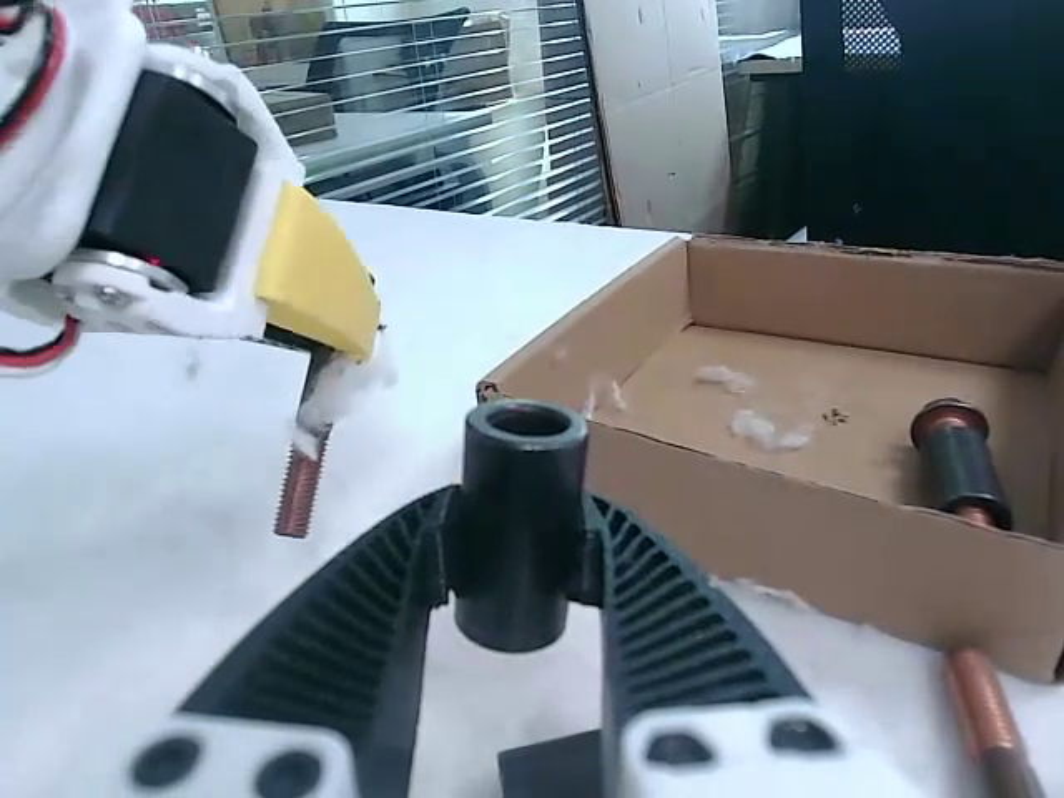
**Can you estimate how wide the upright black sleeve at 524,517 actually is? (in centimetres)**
2.1

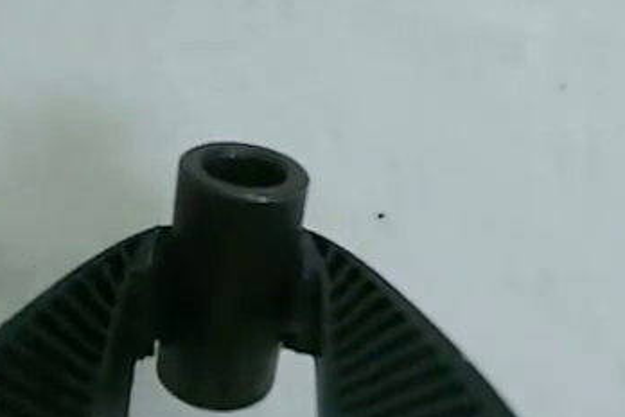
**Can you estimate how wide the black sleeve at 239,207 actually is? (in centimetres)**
2.1

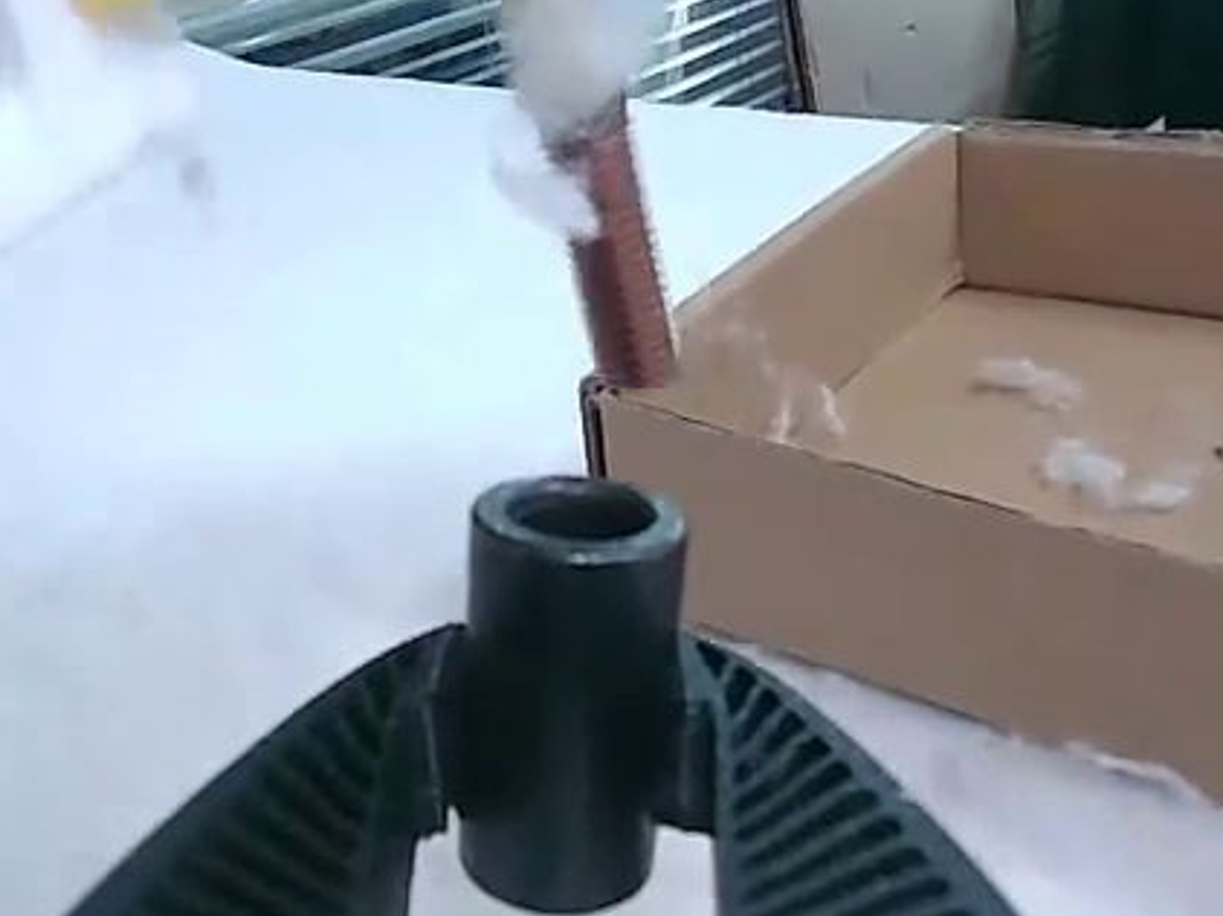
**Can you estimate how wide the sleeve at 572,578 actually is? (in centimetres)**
2.2

